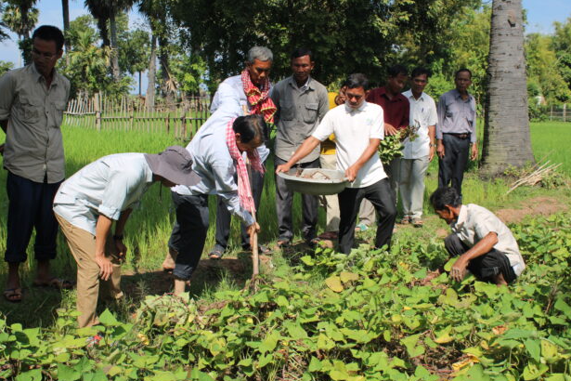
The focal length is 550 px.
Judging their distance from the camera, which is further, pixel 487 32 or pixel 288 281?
pixel 487 32

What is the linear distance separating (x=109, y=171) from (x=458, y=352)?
239 cm

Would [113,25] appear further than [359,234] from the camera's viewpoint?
Yes

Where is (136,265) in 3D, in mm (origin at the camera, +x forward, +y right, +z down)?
(4756, -1307, 653)

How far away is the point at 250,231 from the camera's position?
3784 mm

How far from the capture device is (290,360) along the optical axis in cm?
306

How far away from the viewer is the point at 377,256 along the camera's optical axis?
14.8ft

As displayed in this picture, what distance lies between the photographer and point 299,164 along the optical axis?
16.7 ft

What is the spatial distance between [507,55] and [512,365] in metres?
7.87

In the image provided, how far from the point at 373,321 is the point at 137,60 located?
63.7 metres

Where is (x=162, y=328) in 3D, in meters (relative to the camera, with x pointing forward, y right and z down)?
(3.38, -0.77, 0.86)

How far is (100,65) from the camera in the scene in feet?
103

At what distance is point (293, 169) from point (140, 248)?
159 cm

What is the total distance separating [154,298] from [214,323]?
1.41ft

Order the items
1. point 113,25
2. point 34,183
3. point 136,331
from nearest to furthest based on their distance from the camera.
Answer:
point 136,331, point 34,183, point 113,25

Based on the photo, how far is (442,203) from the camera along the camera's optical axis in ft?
13.7

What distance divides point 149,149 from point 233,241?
617cm

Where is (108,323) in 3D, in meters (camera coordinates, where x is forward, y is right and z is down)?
(2.76, -0.90, 0.68)

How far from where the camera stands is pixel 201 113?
16.0m

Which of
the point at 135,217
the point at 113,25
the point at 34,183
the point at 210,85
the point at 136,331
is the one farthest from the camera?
the point at 113,25

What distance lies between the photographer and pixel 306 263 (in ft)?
14.4

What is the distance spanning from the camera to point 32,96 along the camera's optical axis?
13.0 feet

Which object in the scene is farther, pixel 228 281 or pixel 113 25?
pixel 113 25
